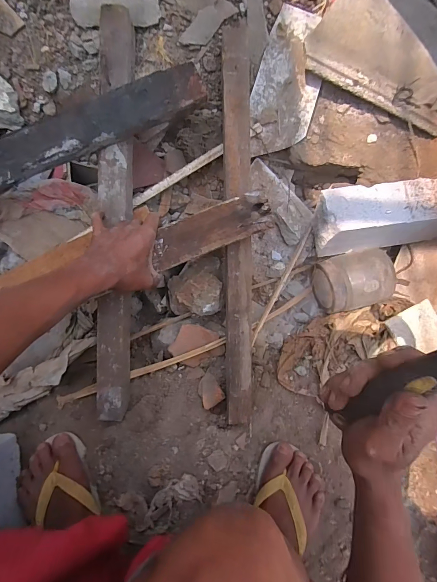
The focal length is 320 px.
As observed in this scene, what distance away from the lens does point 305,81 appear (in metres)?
0.515

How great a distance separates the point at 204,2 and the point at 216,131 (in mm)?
177

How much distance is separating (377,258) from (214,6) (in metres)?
0.469

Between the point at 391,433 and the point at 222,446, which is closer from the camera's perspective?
the point at 391,433

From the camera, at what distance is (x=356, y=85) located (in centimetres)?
49.7

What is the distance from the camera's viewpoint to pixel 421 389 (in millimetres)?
211

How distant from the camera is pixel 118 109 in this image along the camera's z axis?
16.47 inches

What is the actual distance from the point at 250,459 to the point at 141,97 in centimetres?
55.9

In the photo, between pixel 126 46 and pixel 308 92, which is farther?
pixel 308 92

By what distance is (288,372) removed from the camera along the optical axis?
0.586 metres

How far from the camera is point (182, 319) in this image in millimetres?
588

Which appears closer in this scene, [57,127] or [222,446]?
[57,127]

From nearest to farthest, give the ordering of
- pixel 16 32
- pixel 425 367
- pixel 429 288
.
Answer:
1. pixel 425 367
2. pixel 16 32
3. pixel 429 288

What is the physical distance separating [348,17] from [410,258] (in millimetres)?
406

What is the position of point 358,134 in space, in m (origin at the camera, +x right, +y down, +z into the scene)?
(0.236, -0.265, 0.542)

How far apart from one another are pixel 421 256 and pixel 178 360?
498mm

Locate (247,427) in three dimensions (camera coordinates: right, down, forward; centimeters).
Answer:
(4.8, 23.1, 53.5)

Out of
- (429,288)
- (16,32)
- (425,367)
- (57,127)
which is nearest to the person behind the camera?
(425,367)

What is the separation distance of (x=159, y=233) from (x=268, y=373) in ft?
1.037

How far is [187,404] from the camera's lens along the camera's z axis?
0.552 meters

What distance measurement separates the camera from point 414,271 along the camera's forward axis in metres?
0.610

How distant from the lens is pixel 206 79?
1.690ft

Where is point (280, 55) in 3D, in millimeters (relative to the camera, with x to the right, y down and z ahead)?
(97, -372, 506)
